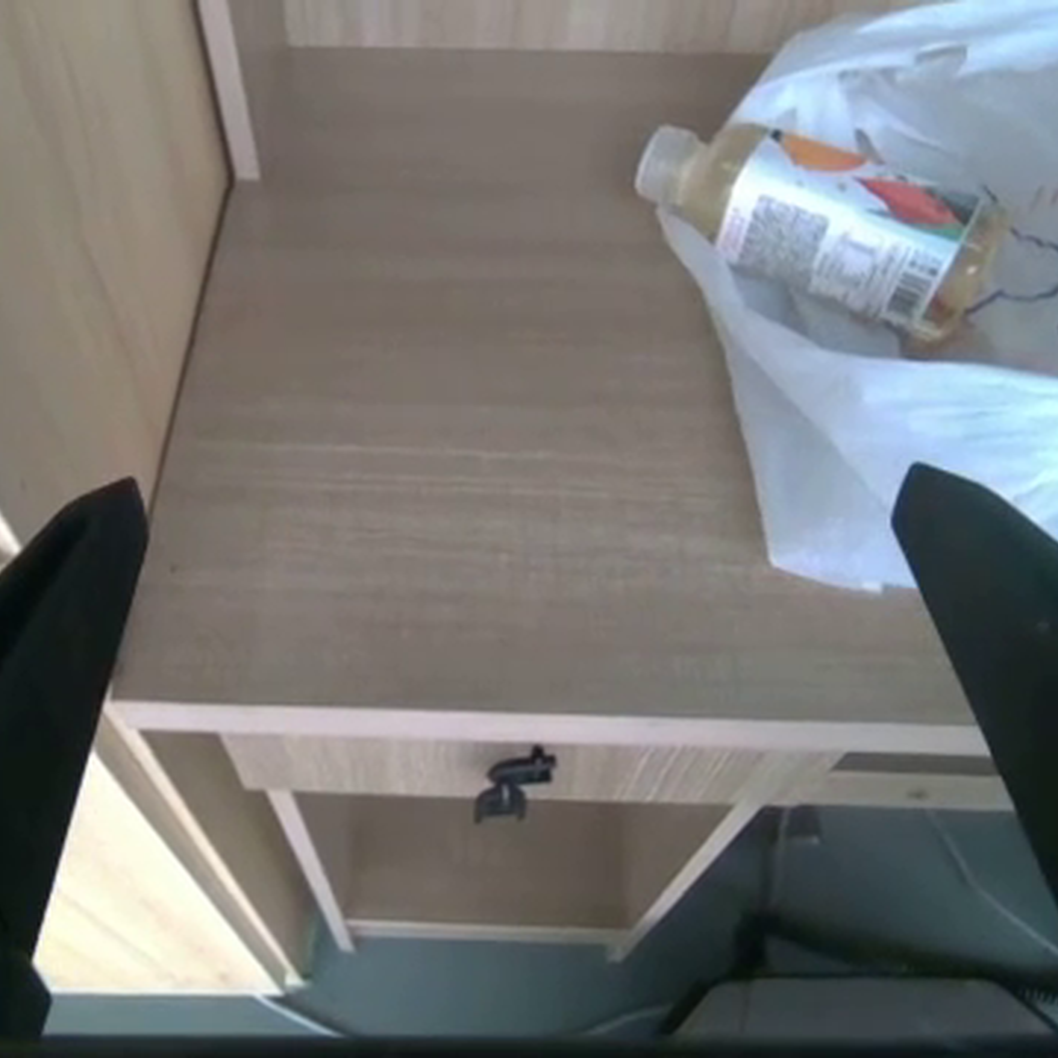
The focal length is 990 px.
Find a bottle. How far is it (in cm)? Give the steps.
Location: (880, 239)
Edges: (647, 145), (987, 284)
Size in the image = √((987 − 647)² + (284 − 145)²) = 367 px
Actual size ≈ 17.3 cm
Depth = focal length × actual size / size in the image = 990 × 17.3 / 367 = 46.7 cm
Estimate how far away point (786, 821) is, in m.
1.043
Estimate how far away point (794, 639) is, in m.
0.390
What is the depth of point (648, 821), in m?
0.794
